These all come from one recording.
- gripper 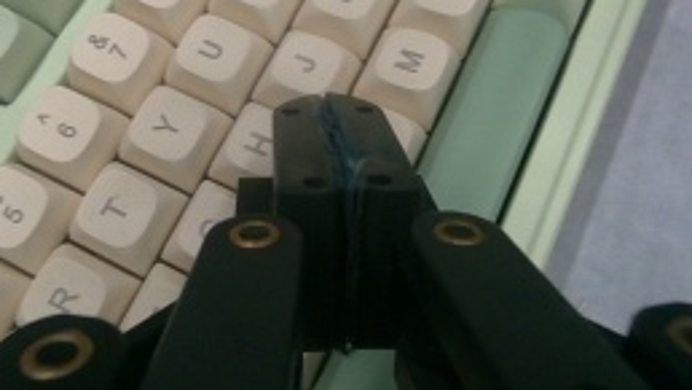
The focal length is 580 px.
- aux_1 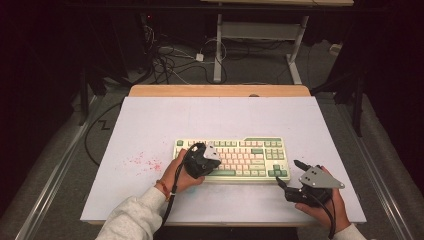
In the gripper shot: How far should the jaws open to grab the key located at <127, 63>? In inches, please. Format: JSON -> {"estimate_in": 0.7}
